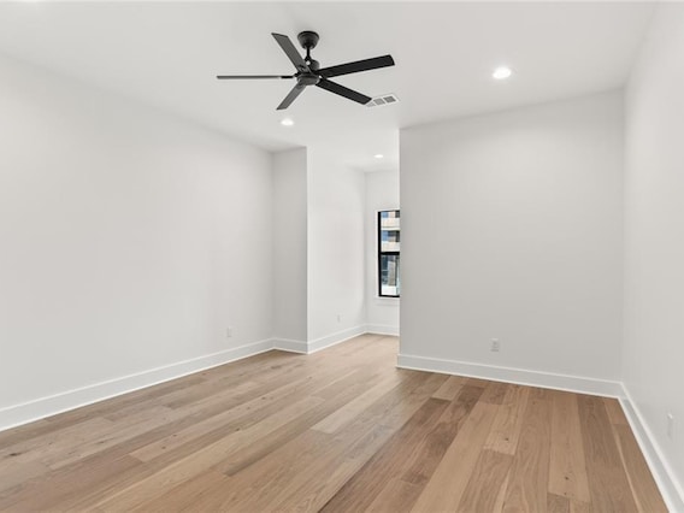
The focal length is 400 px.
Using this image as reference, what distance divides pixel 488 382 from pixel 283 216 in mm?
3306

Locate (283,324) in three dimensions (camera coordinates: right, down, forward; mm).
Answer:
(-829, 959, 5598)

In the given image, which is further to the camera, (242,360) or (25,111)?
(242,360)

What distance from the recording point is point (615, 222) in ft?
12.2

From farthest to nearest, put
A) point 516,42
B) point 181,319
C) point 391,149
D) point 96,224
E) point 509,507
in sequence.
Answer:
point 391,149 → point 181,319 → point 96,224 → point 516,42 → point 509,507

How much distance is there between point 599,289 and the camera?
3.77 m

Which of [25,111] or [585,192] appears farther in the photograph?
[585,192]

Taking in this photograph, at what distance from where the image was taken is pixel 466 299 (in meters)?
4.36

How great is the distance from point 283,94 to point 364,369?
3.04 meters

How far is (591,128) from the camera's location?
3813 mm

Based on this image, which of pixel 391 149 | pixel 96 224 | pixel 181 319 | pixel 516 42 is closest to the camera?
pixel 516 42

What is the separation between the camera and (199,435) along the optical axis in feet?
9.25

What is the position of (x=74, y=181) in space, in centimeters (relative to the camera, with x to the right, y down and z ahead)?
(-228, -64, 331)

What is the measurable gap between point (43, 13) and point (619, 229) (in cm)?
473

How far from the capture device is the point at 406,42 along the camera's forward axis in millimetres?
2847

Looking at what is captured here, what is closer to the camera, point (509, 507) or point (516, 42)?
point (509, 507)

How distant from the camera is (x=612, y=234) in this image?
373cm

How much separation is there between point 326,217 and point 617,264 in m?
3.58

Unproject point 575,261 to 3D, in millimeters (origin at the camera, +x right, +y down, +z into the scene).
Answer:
(2189, 51, 3866)

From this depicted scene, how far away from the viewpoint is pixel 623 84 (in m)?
3.61

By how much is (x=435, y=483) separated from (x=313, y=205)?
158 inches

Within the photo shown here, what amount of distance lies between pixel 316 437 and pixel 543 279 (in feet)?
8.77

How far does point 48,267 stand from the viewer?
10.2 feet
